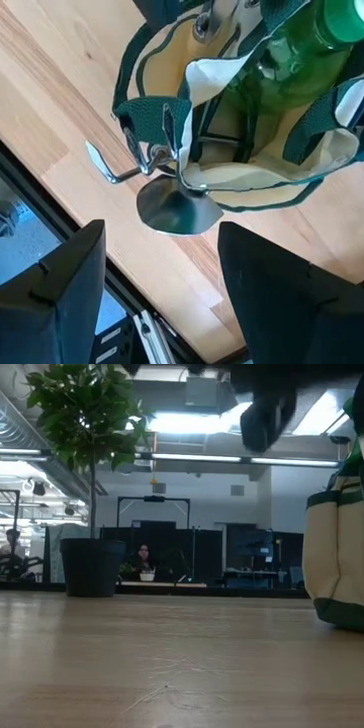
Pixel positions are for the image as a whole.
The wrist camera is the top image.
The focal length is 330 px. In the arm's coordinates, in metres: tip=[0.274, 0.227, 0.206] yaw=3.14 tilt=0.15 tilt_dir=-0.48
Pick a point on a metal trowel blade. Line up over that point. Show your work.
Metal trowel blade: pixel (178, 207)
Where the gripper would land: (172, 177)
Gap right in the image ≈ 0.004 m
Gap up in the image ≈ -0.014 m
Image right, in the arm's axes = (cos(yaw), sin(yaw)) = (cos(3.14), sin(3.14)) = (-1.000, 0.002)
Image up, in the arm's axes = (-sin(yaw), cos(yaw)) = (-0.002, -1.000)
Move = gap right × image right + gap up × image up = 0.004 × (-1.000, 0.002) + (-0.014) × (-0.002, -1.000) = (-0.004, 0.014) m
Target = tip + move = (0.274, 0.227) + (-0.004, 0.014) = (0.270, 0.241) m
Length of the move = √((-0.004)² + 0.014²) = 0.015 m
Already lined up (within 0.02 m)? 0.015 < 0.02, so yes
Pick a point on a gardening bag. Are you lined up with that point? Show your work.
Gardening bag: pixel (248, 187)
Where the gripper would land: (172, 177)
Gap right in the image ≈ 0.043 m
Gap up in the image ≈ -0.009 m
Image right, in the arm's axes = (cos(yaw), sin(yaw)) = (cos(3.14), sin(3.14)) = (-1.000, 0.002)
Image up, in the arm's axes = (-sin(yaw), cos(yaw)) = (-0.002, -1.000)
Move = gap right × image right + gap up × image up = 0.043 × (-1.000, 0.002) + (-0.009) × (-0.002, -1.000) = (-0.043, 0.009) m
Target = tip + move = (0.274, 0.227) + (-0.043, 0.009) = (0.231, 0.236) m
Length of the move = √((-0.043)² + 0.009²) = 0.044 m
Lined up (within 0.02 m)? 0.044 ≥ 0.02, so no
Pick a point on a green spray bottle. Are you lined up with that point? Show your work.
Green spray bottle: pixel (288, 61)
Where the gripper would land: (172, 177)
Gap right in the image ≈ 0.069 m
Gap up in the image ≈ 0.062 m
Image right, in the arm's axes = (cos(yaw), sin(yaw)) = (cos(3.14), sin(3.14)) = (-1.000, 0.002)
Image up, in the arm's axes = (-sin(yaw), cos(yaw)) = (-0.002, -1.000)
Move = gap right × image right + gap up × image up = 0.069 × (-1.000, 0.002) + 0.062 × (-0.002, -1.000) = (-0.069, -0.062) m
Target = tip + move = (0.274, 0.227) + (-0.069, -0.062) = (0.205, 0.165) m
Length of the move = √((-0.069)² + (-0.062)²) = 0.093 m
Lined up (within 0.02 m)? 0.093 ≥ 0.02, so no
